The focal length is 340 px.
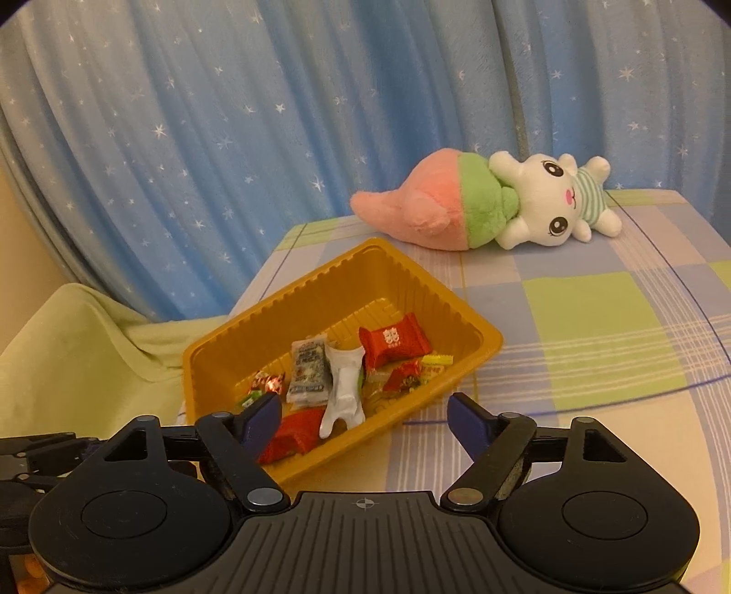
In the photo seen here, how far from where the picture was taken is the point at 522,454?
0.073m

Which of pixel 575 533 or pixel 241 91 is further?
pixel 241 91

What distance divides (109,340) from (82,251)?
1.106 feet

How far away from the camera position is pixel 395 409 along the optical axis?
0.236 m

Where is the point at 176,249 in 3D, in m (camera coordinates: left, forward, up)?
(0.569, 0.904, 0.199)

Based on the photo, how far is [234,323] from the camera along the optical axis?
366mm

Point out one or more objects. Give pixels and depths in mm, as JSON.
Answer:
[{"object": "white packet", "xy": [346, 389], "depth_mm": 309}, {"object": "red square candy", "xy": [393, 340], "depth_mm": 329}, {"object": "long red packet", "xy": [293, 434], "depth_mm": 278}, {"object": "orange plastic tray", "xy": [475, 340], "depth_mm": 270}]

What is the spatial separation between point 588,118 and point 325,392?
66.0cm

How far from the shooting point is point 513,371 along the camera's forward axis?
0.298 meters

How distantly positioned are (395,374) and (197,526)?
26.7 centimetres

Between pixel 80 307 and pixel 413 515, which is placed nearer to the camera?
pixel 413 515

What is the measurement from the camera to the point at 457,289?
402 millimetres

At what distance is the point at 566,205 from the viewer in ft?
1.174

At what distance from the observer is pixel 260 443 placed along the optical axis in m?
0.107

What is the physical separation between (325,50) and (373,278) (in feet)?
1.421

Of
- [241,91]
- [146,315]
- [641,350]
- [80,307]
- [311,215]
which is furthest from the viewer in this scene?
[146,315]

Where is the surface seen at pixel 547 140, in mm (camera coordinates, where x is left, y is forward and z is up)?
(-331, 499, 319)

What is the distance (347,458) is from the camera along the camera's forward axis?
0.942 ft
